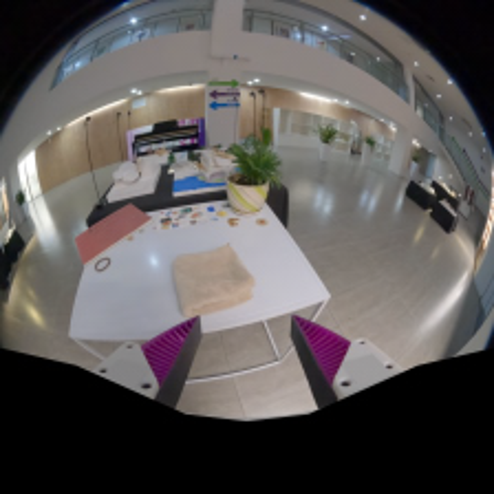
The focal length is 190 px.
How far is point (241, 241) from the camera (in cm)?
68.7
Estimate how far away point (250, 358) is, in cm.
107.7
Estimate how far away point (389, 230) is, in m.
2.310
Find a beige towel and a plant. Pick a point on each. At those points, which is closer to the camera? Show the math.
Beige towel: at (215, 281), depth ≈ 49.2 cm
Plant: at (259, 164), depth ≈ 67.0 cm
Compare the depths: 49.2 < 67.0
Answer: beige towel
